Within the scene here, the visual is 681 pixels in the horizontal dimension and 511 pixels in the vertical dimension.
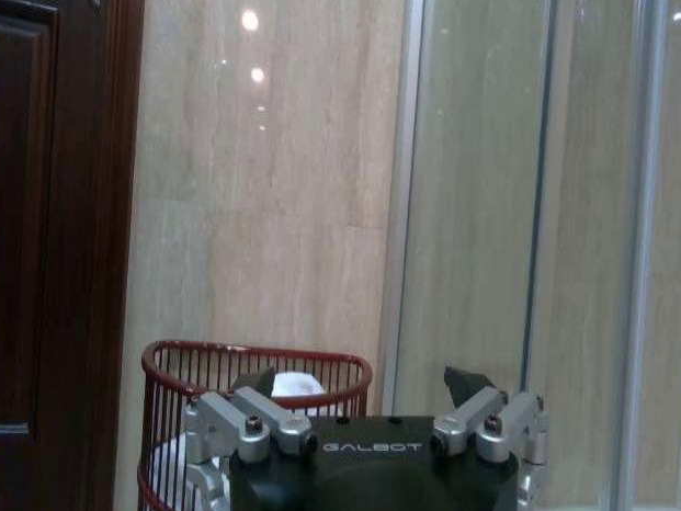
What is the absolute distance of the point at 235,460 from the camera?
120 mm

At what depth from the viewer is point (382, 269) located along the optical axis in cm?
76.2

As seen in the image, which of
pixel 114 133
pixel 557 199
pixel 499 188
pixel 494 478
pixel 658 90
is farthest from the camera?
pixel 114 133

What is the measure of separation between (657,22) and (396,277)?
48.2 cm

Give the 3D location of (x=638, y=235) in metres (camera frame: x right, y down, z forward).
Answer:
(0.273, -0.014, 0.320)

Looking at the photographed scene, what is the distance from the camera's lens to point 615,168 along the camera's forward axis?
341 mm

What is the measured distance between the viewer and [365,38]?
2.450 feet

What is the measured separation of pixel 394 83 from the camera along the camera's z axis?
0.76 meters

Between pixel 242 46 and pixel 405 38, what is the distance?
336mm

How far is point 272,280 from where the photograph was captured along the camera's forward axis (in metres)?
0.71

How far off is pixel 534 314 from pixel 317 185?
0.46 metres

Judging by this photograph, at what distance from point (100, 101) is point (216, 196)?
0.766 ft

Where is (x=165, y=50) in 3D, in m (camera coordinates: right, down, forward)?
(-0.330, -0.288, 0.666)

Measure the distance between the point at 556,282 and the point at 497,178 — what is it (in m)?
0.14

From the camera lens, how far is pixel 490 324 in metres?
0.47

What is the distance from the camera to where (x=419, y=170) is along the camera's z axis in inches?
28.41

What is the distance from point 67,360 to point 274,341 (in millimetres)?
446

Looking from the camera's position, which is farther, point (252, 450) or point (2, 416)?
point (2, 416)

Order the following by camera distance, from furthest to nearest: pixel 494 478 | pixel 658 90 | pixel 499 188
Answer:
pixel 499 188, pixel 658 90, pixel 494 478

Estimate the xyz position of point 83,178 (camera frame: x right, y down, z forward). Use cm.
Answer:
(-53.4, -12.1, 73.5)

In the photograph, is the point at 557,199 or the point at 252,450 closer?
the point at 252,450

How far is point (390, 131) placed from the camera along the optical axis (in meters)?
0.76

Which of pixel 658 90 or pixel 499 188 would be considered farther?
pixel 499 188
